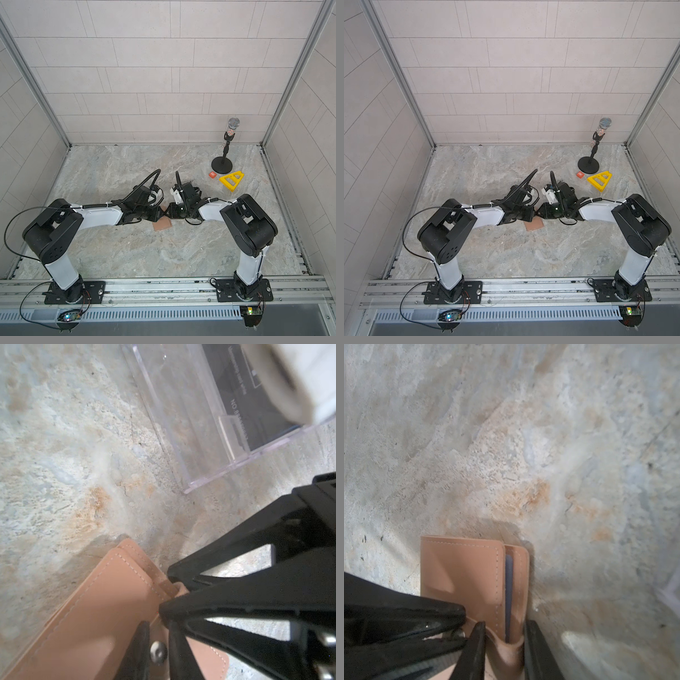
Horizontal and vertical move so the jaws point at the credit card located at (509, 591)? Right by 3 millimetres, up by 8 millimetres.
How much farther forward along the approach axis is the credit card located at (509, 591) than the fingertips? About 18 millimetres.
